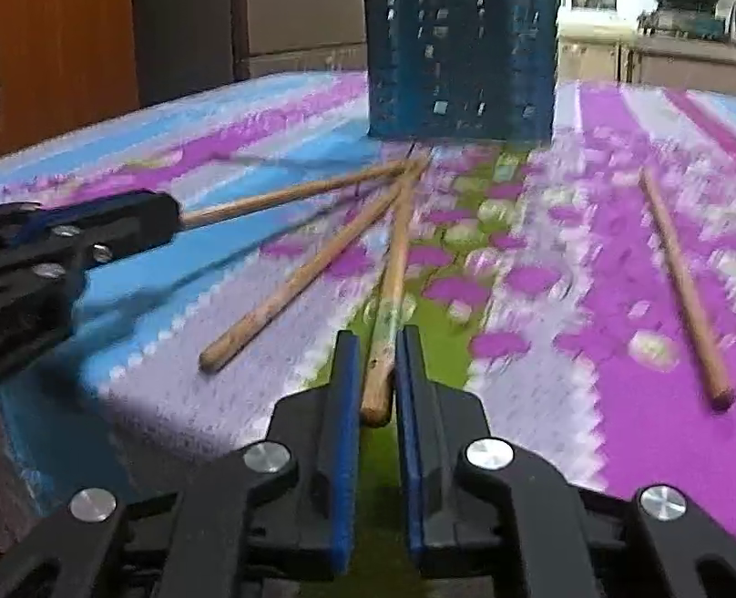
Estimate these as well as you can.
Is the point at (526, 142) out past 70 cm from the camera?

Nope

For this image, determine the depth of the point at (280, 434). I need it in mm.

Its depth is about 93 mm.

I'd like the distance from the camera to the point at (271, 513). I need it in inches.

It's 3.0 in away.

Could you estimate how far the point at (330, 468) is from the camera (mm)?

Approximately 83 mm.

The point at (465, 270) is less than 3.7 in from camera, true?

Nope

